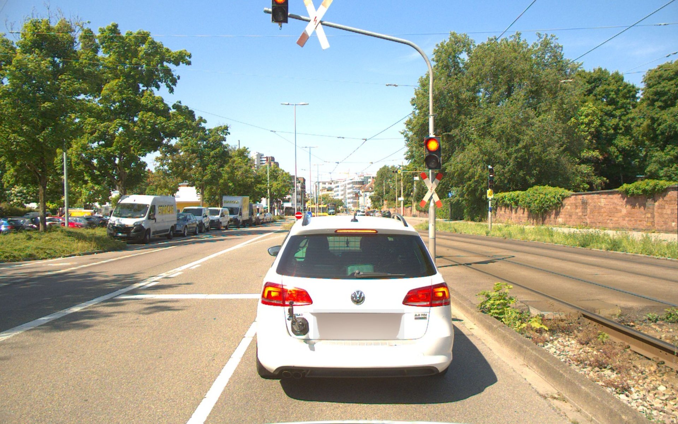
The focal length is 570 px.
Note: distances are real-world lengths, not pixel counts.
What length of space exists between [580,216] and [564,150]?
27564 millimetres

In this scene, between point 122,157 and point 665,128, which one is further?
point 665,128

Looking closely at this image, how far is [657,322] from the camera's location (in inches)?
304

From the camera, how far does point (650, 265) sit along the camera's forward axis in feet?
44.0

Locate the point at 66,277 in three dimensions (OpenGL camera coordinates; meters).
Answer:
(-6.65, -1.58, -13.65)

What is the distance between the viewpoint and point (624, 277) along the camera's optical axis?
1104 centimetres

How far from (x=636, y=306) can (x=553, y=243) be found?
13907 mm

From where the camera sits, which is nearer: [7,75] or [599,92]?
[7,75]

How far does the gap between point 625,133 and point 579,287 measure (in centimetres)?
7798

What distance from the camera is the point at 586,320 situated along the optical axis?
7.61 metres

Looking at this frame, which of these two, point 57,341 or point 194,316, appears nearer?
point 57,341

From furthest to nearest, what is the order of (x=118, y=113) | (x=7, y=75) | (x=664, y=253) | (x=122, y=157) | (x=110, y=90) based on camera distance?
1. (x=122, y=157)
2. (x=118, y=113)
3. (x=110, y=90)
4. (x=7, y=75)
5. (x=664, y=253)

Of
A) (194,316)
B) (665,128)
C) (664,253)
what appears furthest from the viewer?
(665,128)

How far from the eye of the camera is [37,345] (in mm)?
6499

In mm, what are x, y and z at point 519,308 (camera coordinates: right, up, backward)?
(2473, -1349, -8056)

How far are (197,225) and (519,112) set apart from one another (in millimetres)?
29333

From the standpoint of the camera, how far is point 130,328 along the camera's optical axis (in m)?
7.29

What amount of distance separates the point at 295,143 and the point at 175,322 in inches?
1643

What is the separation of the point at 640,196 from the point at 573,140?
32.1 metres

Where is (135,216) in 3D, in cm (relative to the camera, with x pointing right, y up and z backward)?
(-1107, -42, -3018)

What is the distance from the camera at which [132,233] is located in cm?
2942

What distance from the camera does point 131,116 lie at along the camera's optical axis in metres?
34.2

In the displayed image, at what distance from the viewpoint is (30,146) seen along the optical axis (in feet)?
77.3
